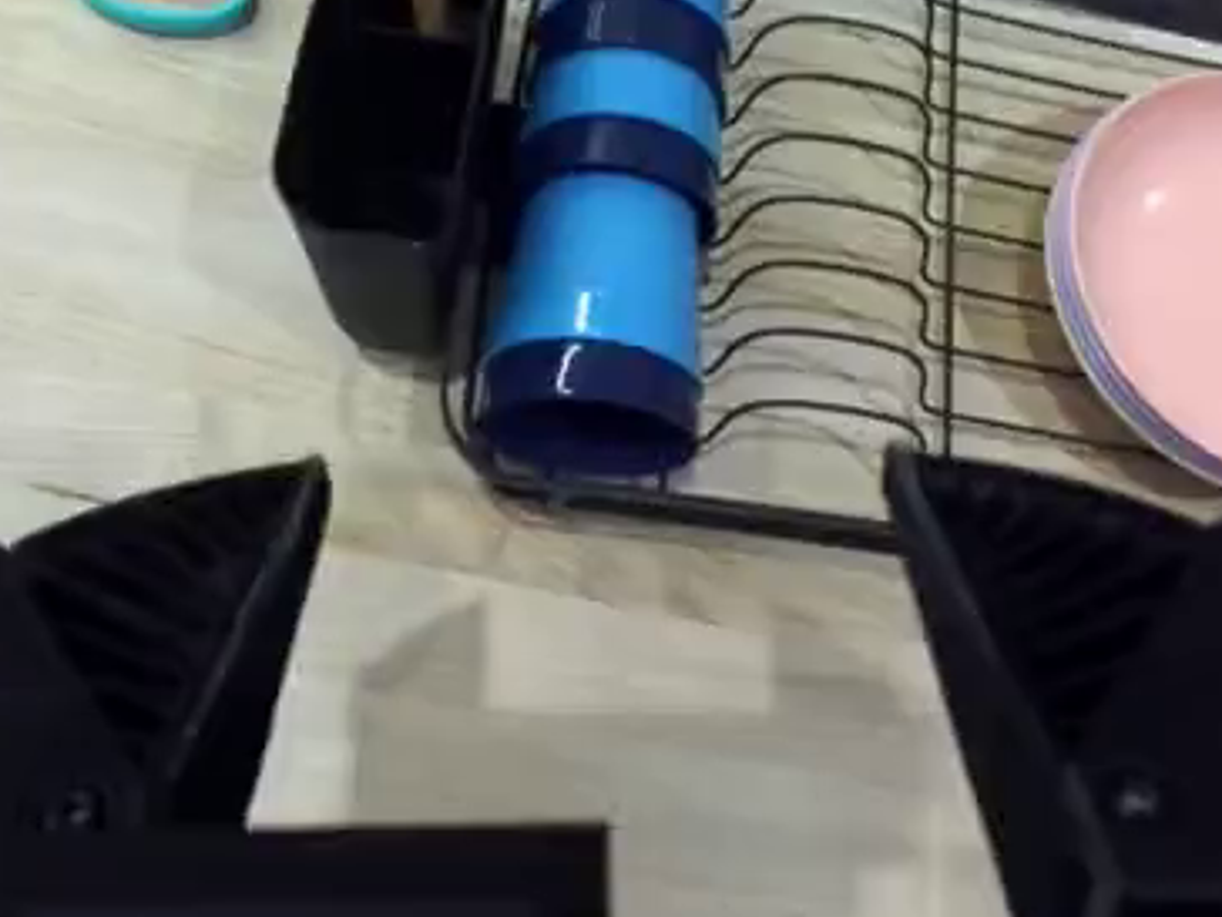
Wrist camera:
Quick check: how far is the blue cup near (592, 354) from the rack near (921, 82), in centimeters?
around 25.3 cm

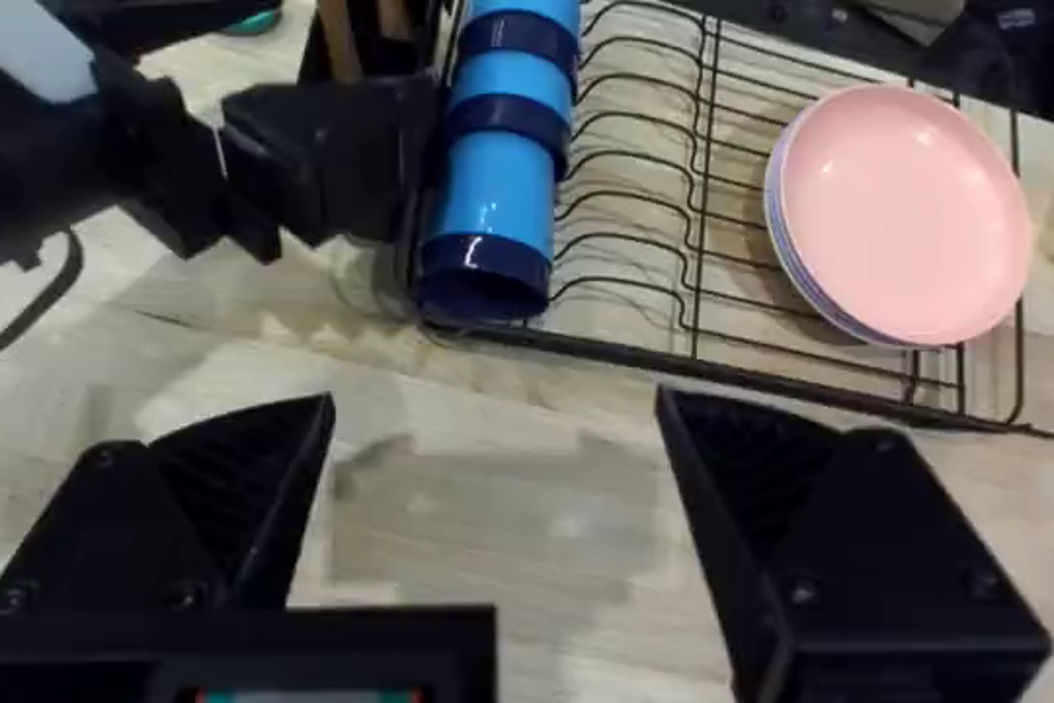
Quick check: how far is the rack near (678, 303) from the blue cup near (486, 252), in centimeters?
around 17.2 cm

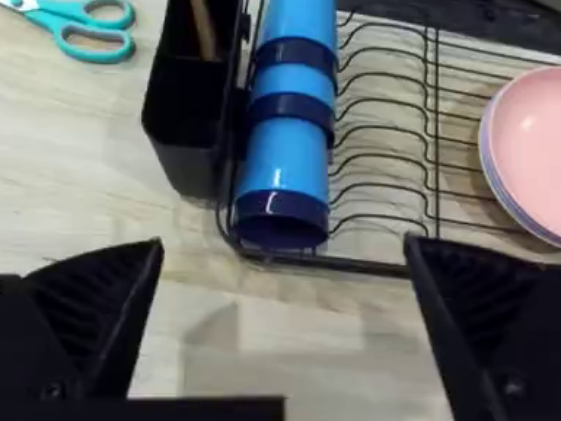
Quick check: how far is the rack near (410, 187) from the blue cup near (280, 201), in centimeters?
around 17.3 cm

